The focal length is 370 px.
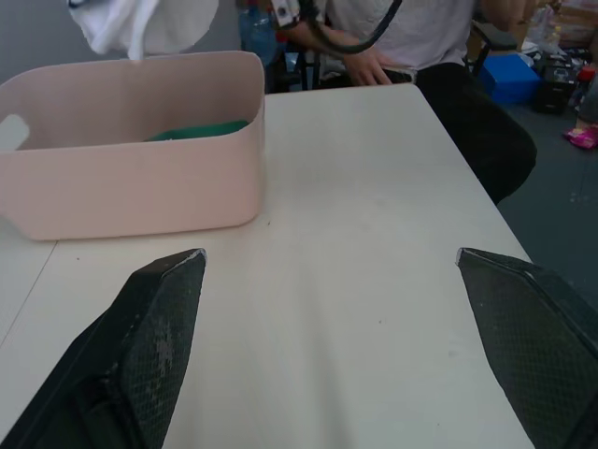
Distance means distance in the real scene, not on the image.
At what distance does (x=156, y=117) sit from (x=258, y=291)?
0.817 feet

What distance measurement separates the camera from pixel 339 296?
0.903ft

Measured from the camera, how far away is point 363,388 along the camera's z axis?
0.22 metres

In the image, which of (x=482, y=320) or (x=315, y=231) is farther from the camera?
(x=315, y=231)

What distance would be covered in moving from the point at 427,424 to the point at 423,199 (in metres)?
0.20

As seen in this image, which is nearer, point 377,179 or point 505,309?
point 505,309

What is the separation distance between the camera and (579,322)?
61mm

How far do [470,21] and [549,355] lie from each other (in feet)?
3.51

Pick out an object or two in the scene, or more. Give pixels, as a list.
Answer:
- container (132, 178)
- person (391, 38)

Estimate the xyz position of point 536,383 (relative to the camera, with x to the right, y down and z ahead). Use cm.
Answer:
(4.5, 3.0, 6.8)

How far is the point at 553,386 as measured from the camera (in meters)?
0.06

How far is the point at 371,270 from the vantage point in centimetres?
29.0

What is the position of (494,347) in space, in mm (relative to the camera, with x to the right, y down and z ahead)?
(45, 28, 83)

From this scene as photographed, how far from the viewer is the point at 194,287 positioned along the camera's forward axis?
92mm

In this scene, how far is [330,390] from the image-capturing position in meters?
0.23

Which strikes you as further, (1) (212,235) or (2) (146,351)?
(1) (212,235)

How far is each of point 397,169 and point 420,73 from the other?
2.186 feet

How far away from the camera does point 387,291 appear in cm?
27.4
